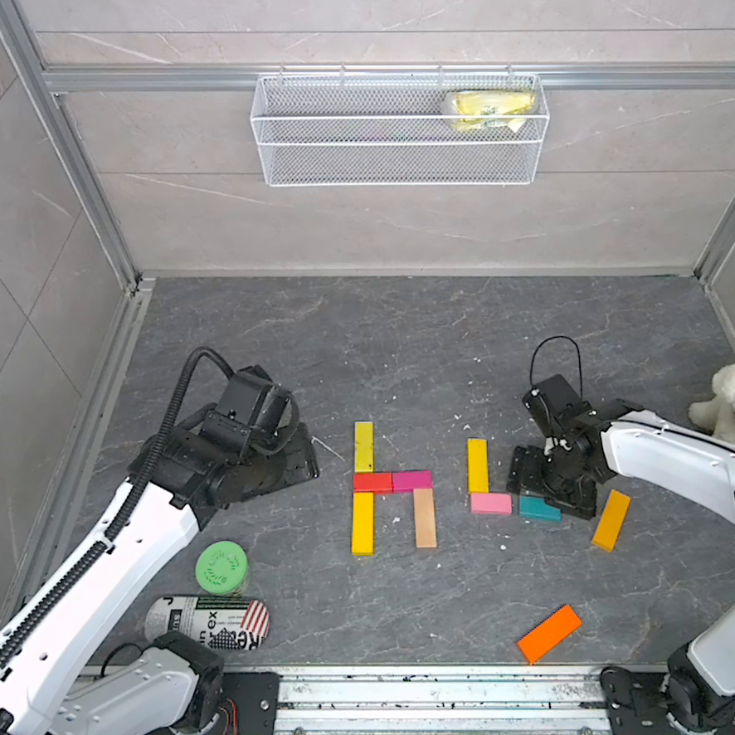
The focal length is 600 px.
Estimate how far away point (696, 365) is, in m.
1.09
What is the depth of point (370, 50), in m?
0.92
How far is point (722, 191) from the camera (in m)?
1.11
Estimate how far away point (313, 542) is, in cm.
88.8
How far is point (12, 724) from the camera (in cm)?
38.5
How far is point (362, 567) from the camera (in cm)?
86.2
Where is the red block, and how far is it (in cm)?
(363, 482), 95.3 cm
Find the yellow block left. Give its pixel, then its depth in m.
(363, 431), 0.993 m
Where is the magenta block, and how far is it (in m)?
(403, 482), 0.946 m
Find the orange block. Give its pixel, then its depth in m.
(564, 622), 0.810 m
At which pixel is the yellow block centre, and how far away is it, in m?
(363, 503), 0.907 m
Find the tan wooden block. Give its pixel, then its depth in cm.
(424, 523), 88.8 cm
